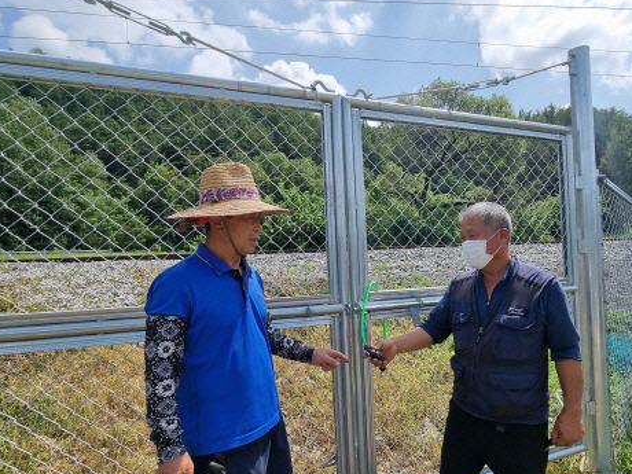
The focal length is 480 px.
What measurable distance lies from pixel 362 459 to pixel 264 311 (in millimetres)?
979

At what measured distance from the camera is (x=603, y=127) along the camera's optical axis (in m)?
48.8

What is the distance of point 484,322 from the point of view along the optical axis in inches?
86.5

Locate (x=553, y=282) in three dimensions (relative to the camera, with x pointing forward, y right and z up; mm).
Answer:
(2120, 1100, -210)

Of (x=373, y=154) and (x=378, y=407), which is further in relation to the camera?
(x=378, y=407)

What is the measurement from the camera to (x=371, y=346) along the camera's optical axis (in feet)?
7.48

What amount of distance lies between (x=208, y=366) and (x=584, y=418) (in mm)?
2505

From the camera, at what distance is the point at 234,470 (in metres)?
1.71

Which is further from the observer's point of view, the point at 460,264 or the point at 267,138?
the point at 460,264

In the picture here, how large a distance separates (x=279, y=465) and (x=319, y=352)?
1.63 ft

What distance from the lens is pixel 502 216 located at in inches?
88.9

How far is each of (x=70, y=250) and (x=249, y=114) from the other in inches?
40.9

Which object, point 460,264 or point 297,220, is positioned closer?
point 297,220

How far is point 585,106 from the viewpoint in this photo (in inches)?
114

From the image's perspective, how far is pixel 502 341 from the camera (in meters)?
2.10

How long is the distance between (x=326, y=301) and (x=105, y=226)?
44.7 inches

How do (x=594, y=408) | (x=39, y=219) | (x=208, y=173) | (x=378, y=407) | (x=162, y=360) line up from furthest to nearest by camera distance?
(x=378, y=407) > (x=594, y=408) > (x=39, y=219) > (x=208, y=173) > (x=162, y=360)

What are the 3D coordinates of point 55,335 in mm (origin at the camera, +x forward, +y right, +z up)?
(1847, -973, -376)

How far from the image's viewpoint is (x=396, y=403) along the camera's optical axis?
13.8 feet

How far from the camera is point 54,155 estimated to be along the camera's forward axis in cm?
235

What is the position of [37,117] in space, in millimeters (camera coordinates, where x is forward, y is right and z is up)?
(2114, -1151, 492)

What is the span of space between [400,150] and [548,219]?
1.28 metres

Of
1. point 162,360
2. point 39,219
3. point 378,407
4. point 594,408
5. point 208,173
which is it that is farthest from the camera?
point 378,407
